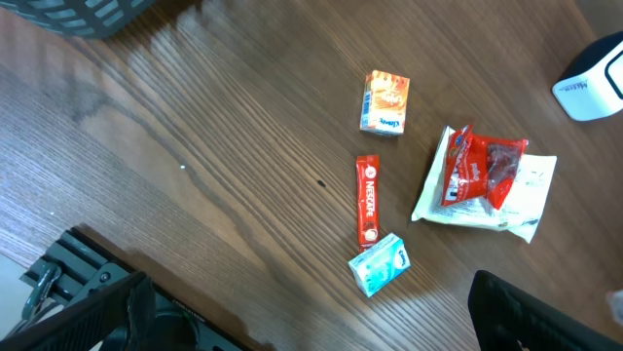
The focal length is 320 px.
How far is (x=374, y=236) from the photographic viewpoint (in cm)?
42.1

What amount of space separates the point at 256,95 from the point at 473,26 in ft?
1.127

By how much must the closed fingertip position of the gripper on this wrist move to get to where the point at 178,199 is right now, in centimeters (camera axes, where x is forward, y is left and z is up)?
(26.3, 15.1, 0.7)

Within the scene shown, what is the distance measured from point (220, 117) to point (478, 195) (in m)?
0.331

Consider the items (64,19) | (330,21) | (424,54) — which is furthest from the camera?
(424,54)

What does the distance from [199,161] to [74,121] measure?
5.11 inches

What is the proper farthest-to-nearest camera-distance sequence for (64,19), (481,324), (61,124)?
(61,124), (64,19), (481,324)

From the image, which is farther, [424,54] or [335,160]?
[424,54]

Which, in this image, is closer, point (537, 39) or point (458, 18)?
point (458, 18)

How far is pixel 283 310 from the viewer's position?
0.400 meters

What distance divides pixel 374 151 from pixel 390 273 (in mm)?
161

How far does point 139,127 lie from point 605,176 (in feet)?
2.474

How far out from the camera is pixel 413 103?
44.1 cm

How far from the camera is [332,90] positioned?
1.332 feet

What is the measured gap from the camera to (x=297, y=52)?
15.38 inches

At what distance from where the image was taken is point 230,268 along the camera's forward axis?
379 millimetres

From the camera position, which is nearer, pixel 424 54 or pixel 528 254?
pixel 424 54

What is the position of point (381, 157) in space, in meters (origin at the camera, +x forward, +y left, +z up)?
(0.431, -0.094, 0.026)

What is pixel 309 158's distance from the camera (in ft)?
1.315

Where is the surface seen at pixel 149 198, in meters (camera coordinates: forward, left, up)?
(0.350, 0.181, -0.025)

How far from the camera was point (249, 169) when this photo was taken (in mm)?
380

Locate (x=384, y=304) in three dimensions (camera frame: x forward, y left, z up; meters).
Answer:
(0.442, -0.103, -0.180)

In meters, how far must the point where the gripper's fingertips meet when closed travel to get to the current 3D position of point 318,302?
0.345

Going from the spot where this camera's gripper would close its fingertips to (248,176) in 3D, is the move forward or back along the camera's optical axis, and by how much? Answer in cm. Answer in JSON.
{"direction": "forward", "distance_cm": 28.5}

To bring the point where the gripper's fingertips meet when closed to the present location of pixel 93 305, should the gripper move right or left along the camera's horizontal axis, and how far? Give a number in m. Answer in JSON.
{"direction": "left", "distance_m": 0.049}

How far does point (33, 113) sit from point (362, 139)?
0.364m

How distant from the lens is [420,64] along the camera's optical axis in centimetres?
44.3
